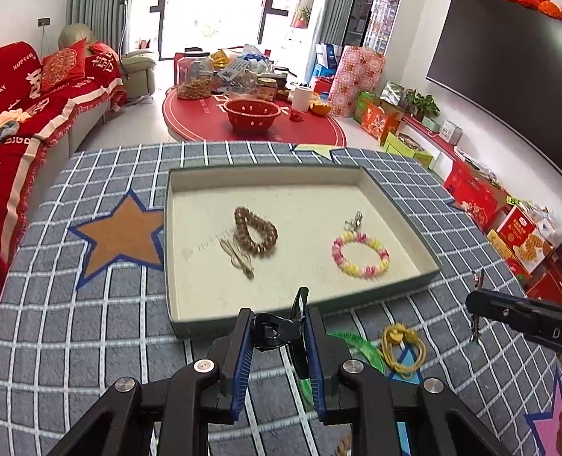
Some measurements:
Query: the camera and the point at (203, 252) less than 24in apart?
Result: Yes
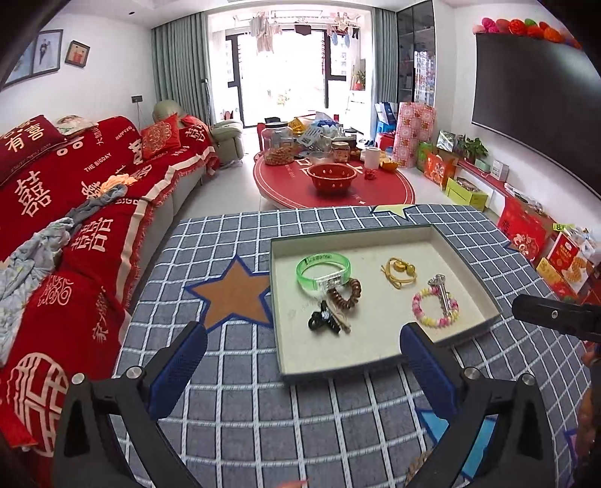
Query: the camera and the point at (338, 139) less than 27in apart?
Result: No
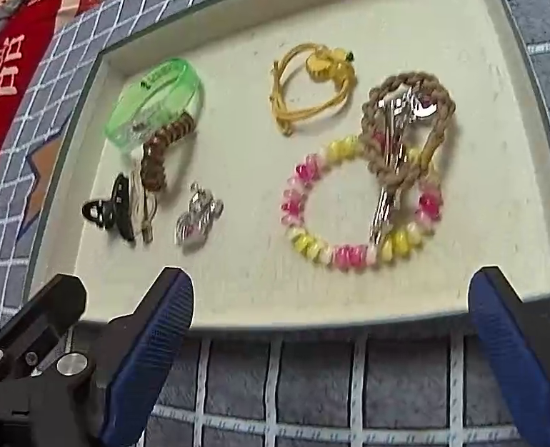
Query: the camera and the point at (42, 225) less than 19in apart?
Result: Yes
